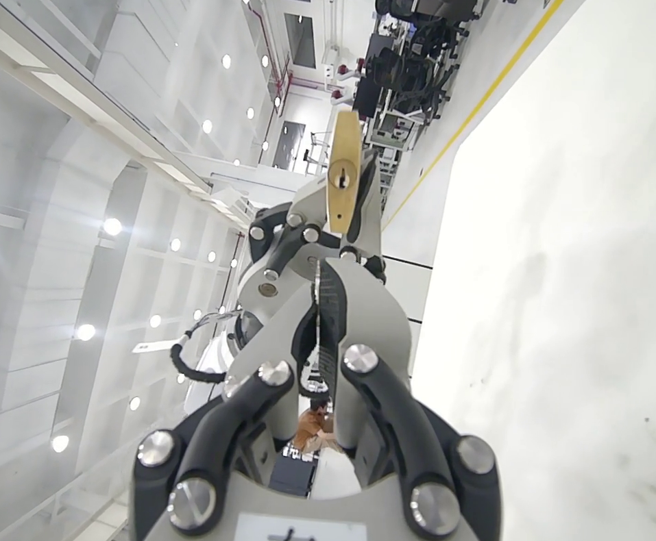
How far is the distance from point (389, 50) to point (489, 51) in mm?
1842

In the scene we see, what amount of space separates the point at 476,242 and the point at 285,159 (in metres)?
6.939

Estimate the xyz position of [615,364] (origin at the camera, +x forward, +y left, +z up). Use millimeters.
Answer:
(179, -155, -50)

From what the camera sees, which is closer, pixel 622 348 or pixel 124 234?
pixel 622 348

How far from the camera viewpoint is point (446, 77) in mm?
4151

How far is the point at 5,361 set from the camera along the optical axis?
10.102 feet

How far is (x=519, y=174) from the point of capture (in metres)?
0.338

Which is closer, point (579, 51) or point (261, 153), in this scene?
point (579, 51)

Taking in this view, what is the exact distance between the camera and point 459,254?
452mm

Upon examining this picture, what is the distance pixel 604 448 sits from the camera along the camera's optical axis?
0.171m

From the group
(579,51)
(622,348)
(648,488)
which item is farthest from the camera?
(579,51)

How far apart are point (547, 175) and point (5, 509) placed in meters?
5.708

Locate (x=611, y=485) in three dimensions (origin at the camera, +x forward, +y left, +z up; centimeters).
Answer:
(16.0, -14.3, -10.7)

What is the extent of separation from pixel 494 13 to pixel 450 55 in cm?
133.3

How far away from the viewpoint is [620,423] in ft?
0.544

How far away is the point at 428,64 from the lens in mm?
4289

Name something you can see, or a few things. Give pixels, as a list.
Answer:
- key (313, 278)
- lock (343, 173)

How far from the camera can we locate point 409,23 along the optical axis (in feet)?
13.517
